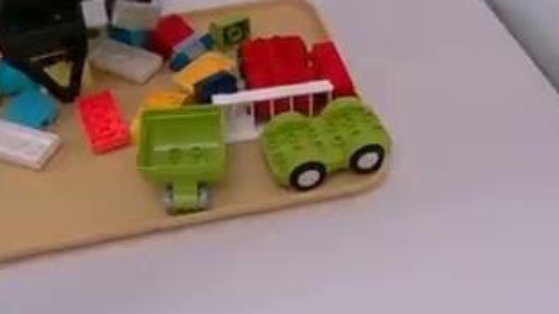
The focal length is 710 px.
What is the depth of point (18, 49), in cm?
53.8
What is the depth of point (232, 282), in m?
0.484
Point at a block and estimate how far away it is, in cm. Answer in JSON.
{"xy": [97, 110], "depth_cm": 59.9}
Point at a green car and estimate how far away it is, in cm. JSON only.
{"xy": [346, 137], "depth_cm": 54.1}
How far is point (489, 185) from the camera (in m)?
0.541
